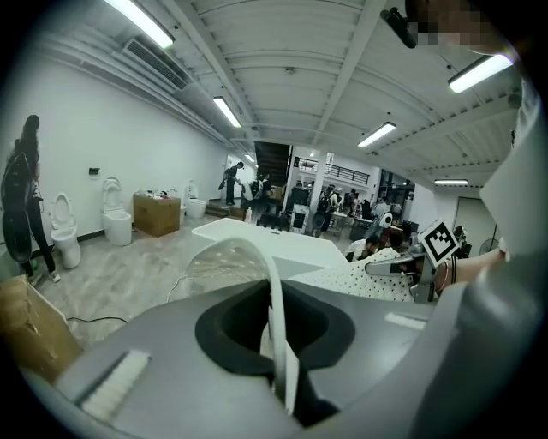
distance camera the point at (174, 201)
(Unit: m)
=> 2.11 meters
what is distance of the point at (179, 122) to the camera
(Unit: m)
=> 2.37 meters
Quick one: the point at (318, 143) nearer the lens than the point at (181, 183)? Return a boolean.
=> False
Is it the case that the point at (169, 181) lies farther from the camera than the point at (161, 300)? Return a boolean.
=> True
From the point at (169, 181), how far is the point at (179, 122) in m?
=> 1.52 meters
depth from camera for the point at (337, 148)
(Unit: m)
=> 3.58 meters
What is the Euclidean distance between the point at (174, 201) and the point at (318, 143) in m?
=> 4.24 meters
